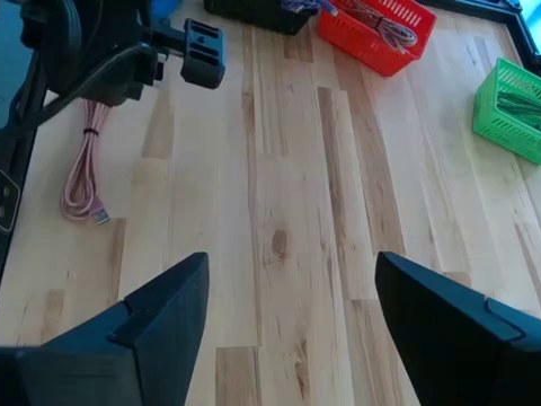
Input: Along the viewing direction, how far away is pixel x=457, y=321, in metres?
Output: ~0.069 m.
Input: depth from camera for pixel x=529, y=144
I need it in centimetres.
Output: ~52.3 cm.
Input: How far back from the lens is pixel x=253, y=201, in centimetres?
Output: ~40.2 cm.
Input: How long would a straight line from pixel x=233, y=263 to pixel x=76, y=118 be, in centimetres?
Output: ~22.6 cm.
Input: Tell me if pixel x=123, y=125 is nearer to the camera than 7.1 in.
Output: Nope.
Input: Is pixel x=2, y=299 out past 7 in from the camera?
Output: Yep.
